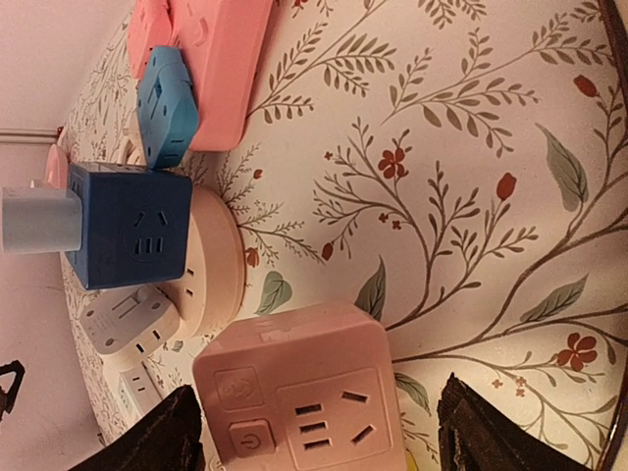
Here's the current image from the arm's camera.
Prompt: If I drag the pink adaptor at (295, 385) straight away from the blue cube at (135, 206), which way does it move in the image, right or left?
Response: right

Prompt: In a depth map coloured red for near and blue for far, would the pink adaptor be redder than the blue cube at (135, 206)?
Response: yes

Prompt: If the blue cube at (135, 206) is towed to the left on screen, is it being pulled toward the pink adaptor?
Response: no

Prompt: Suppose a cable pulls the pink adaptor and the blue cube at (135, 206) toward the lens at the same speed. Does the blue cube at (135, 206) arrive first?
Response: no

